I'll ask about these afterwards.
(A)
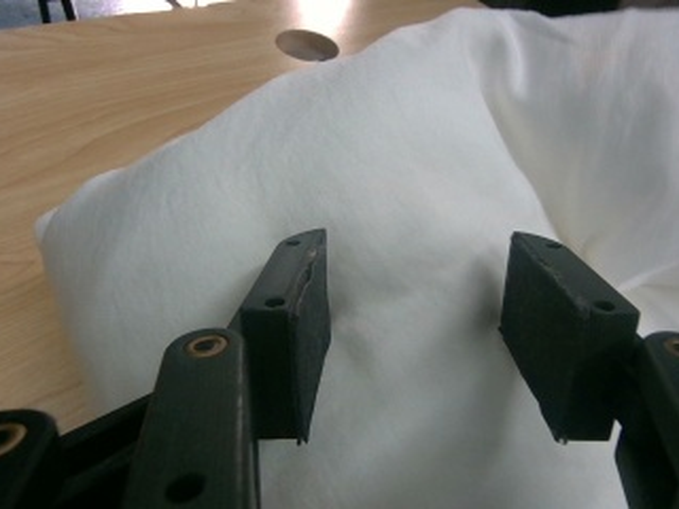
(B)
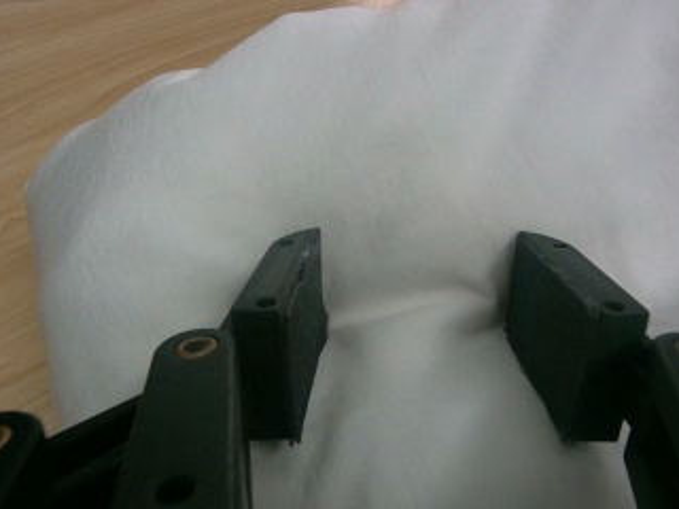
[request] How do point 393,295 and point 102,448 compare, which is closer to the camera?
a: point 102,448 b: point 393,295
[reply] a
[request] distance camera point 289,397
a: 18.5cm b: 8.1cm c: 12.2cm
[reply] b
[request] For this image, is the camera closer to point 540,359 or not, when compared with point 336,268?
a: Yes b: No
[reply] a
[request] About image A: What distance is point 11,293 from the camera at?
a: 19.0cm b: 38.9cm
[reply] a
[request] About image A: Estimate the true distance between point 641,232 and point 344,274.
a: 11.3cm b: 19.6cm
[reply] a
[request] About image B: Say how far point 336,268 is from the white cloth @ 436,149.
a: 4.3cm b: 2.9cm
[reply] a
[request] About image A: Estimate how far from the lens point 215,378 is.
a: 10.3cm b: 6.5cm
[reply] b
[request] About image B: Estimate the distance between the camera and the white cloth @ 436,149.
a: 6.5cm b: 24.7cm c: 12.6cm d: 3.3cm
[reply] c
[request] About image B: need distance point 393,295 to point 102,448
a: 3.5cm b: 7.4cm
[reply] b
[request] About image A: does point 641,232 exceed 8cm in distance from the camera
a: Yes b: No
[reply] a
